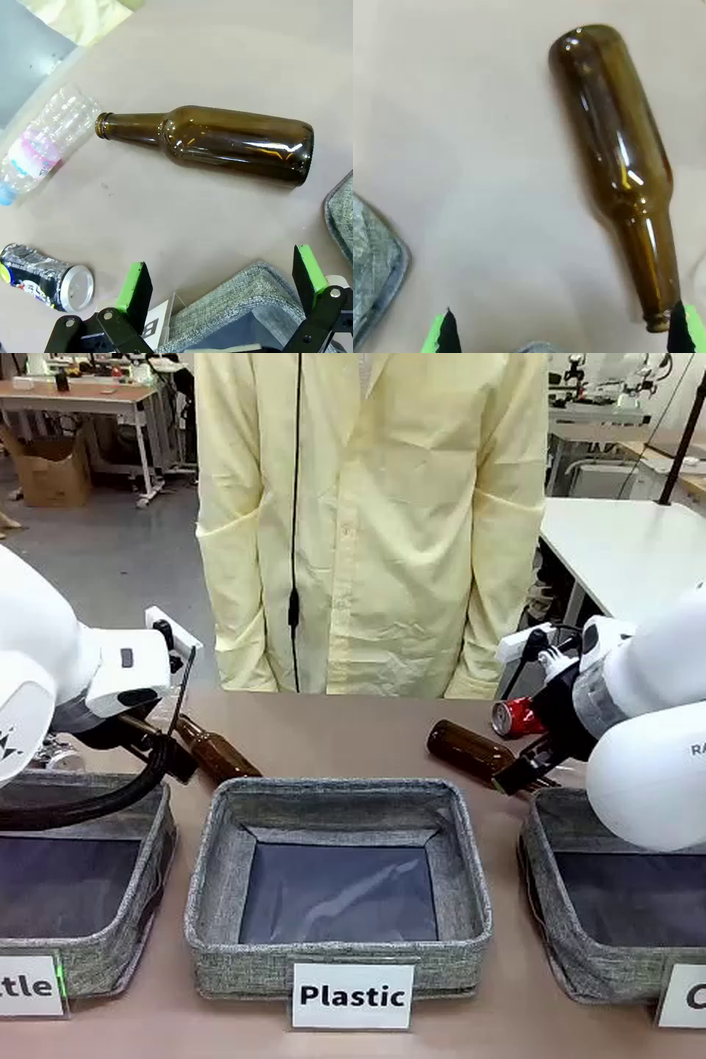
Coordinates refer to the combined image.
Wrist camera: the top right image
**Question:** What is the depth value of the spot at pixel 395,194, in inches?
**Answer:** 9.7

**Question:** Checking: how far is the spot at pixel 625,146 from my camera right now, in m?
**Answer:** 0.219

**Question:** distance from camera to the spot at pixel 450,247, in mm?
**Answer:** 241

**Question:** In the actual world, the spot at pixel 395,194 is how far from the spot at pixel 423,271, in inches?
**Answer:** 2.1

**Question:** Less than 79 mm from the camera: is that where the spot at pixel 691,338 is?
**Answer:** no

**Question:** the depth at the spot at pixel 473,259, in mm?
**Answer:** 241

